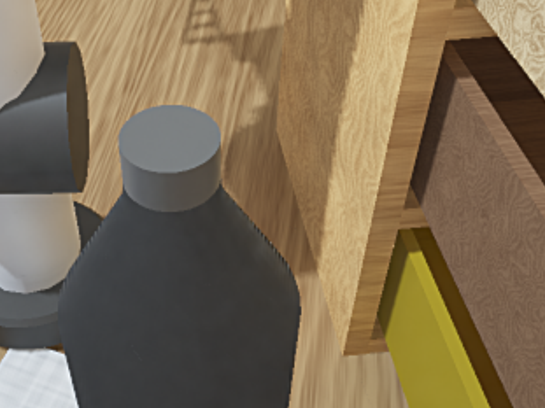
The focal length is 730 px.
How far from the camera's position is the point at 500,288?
34.5cm

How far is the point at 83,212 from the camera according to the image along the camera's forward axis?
55.5 centimetres

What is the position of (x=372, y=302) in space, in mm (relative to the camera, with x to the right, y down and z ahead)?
(62, 61, 487)

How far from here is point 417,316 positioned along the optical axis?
0.453 meters

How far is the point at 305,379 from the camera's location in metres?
0.515

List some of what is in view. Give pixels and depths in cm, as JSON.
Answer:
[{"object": "bottle", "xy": [181, 352], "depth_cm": 22.9}]

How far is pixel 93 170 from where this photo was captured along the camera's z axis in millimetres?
641

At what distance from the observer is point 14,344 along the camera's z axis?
0.500 m

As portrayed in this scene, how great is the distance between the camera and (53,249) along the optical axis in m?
0.484

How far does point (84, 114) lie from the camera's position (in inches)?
18.25

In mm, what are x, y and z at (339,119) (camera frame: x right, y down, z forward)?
(41, -54, 472)
